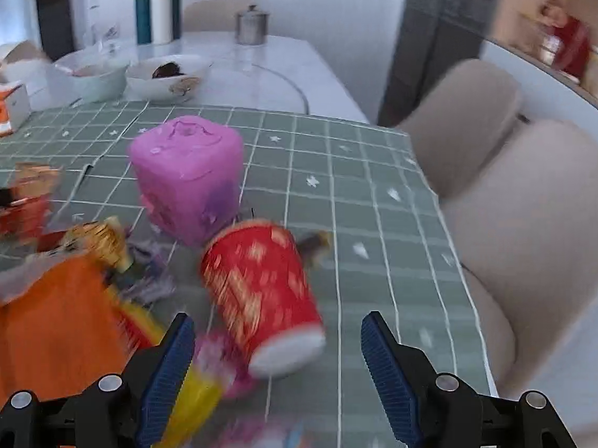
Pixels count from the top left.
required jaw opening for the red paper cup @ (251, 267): 6 centimeters.
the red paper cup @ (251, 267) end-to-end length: 10 centimeters.
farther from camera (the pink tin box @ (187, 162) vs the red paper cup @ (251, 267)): The pink tin box.
